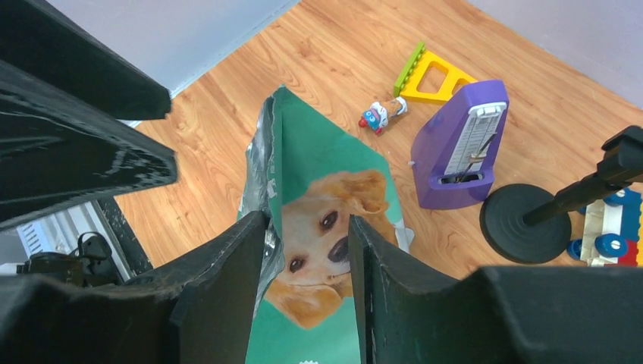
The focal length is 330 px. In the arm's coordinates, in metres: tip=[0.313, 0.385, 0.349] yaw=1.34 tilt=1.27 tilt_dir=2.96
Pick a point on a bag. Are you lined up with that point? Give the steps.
Bag: pixel (320, 180)
Going straight down, the gripper lands at: (320, 241)
Offset right in the image ≈ 0.004 m
Offset up in the image ≈ 0.029 m
Image right, in the arm's axes = (cos(yaw), sin(yaw)) = (cos(1.34), sin(1.34)) = (0.229, 0.973)
Image up, in the arm's axes = (-sin(yaw), cos(yaw)) = (-0.973, 0.229)
Move = offset right × image right + offset up × image up = 0.004 × (0.229, 0.973) + 0.029 × (-0.973, 0.229) = (-0.027, 0.011) m
Goal = tip + move = (0.313, 0.385) + (-0.027, 0.011) = (0.286, 0.396) m
Distance to move = √((-0.027)² + 0.011²) = 0.029 m
Lined up (within 0.02 m)? 0.029 ≥ 0.02, so no
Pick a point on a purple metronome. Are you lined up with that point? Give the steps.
Purple metronome: pixel (454, 151)
Going straight down, the gripper lands at: (320, 241)
Offset right in the image ≈ 0.129 m
Offset up in the image ≈ 0.128 m
Image right, in the arm's axes = (cos(yaw), sin(yaw)) = (cos(1.34), sin(1.34)) = (0.229, 0.973)
Image up, in the arm's axes = (-sin(yaw), cos(yaw)) = (-0.973, 0.229)
Move = offset right × image right + offset up × image up = 0.129 × (0.229, 0.973) + 0.128 × (-0.973, 0.229) = (-0.095, 0.155) m
Goal = tip + move = (0.313, 0.385) + (-0.095, 0.155) = (0.218, 0.540) m
Distance to move = √((-0.095)² + 0.155²) = 0.182 m
Lined up (within 0.02 m)? 0.182 ≥ 0.02, so no
